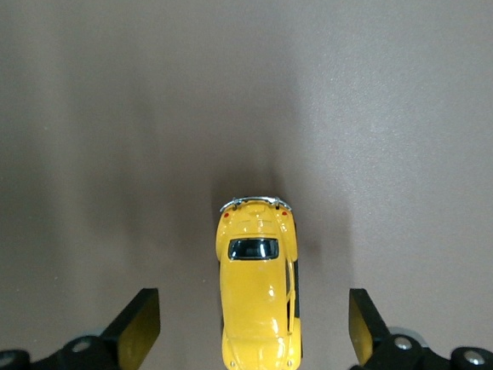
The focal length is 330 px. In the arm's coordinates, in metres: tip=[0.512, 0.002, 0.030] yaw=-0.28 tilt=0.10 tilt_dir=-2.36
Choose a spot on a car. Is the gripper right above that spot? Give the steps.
Car: pixel (257, 290)
Spot straight below the gripper: (255, 292)
Error right in the image: about 0.002 m
Error up in the image: about 0.002 m
Image right, in the arm's axes = (cos(yaw), sin(yaw)) = (cos(-0.28), sin(-0.28)) = (0.961, -0.276)
Image up, in the arm's axes = (-sin(yaw), cos(yaw)) = (0.276, 0.961)
Move = error right * image right + error up * image up = 0.002 * (0.961, -0.276) + 0.002 * (0.276, 0.961) = (0.002, 0.001) m
Target = tip + move = (0.512, 0.002) + (0.002, 0.001) = (0.514, 0.003) m
Length of the move = sqrt(0.002^2 + 0.001^2) = 0.002 m
Lined up (within 0.02 m)? 0.002 < 0.02, so yes
